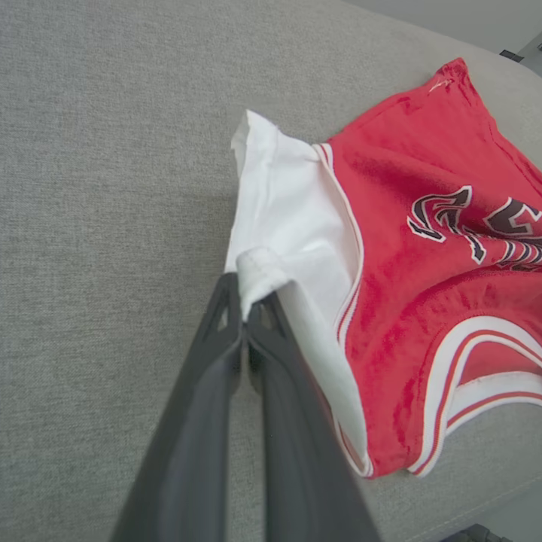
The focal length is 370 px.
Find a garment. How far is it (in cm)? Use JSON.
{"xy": [467, 309], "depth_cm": 25.1}
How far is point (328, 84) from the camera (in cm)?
29.6
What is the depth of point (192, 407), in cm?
6.4
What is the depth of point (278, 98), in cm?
26.7
